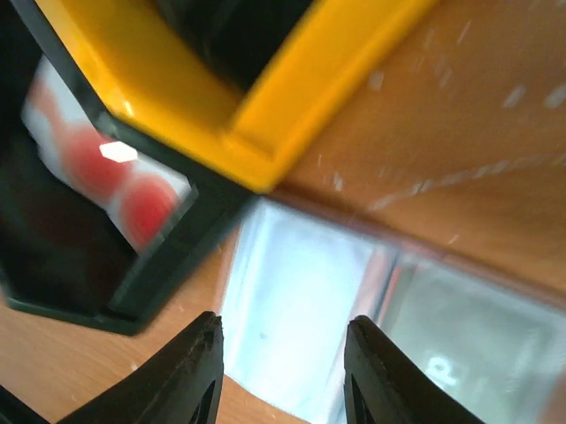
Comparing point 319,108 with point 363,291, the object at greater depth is point 363,291.
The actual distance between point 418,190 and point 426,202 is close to 0.006 m.
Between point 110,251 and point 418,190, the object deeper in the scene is point 110,251.
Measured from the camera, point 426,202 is 0.139 m away.
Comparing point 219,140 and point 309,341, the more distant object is point 309,341.
